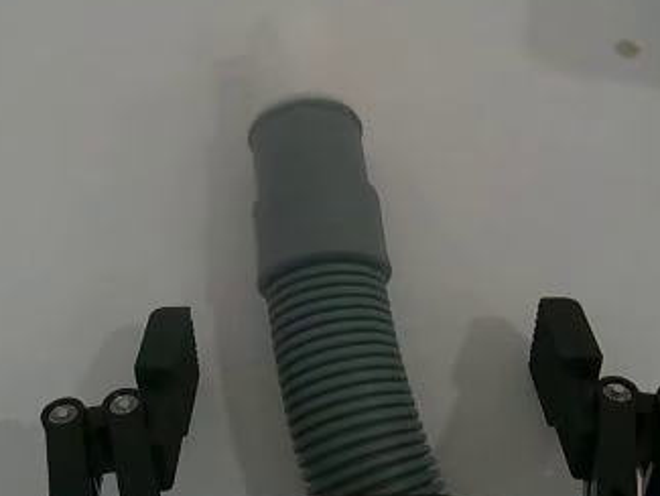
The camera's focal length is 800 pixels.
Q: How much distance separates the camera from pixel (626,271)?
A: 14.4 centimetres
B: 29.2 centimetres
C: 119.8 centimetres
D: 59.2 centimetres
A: A
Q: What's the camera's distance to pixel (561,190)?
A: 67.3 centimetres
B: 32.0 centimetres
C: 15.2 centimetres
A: C
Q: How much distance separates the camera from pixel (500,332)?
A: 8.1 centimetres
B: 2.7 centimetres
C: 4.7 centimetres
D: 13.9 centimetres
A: D
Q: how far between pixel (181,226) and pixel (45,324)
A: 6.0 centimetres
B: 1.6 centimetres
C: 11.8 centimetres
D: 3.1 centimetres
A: D
